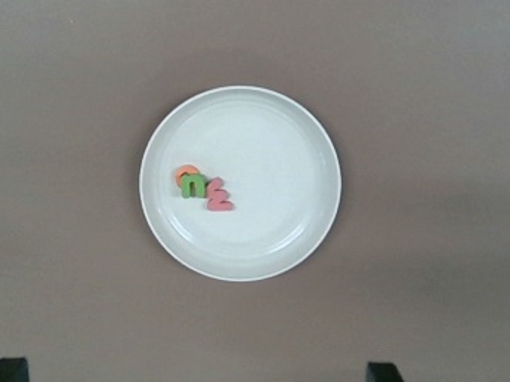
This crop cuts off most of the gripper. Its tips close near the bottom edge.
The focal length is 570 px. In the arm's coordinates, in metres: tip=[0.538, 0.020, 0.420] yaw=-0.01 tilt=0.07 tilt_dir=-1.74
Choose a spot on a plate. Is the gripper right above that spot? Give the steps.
Plate: at (247, 135)
Going straight down, the gripper lands at: (229, 149)
Error right in the image ≈ 0.018 m
Error up in the image ≈ 0.014 m
Image right, in the arm's axes = (cos(yaw), sin(yaw)) = (cos(-0.01), sin(-0.01)) = (1.000, -0.010)
Image up, in the arm's axes = (-sin(yaw), cos(yaw)) = (0.010, 1.000)
Move = error right · image right + error up · image up = 0.018 · (1.000, -0.010) + 0.014 · (0.010, 1.000) = (0.018, 0.014) m
Goal = tip + move = (0.538, 0.020) + (0.018, 0.014) = (0.556, 0.034) m
Distance to move = √(0.018² + 0.014²) = 0.023 m
Lined up (within 0.02 m)? 0.023 ≥ 0.02, so no
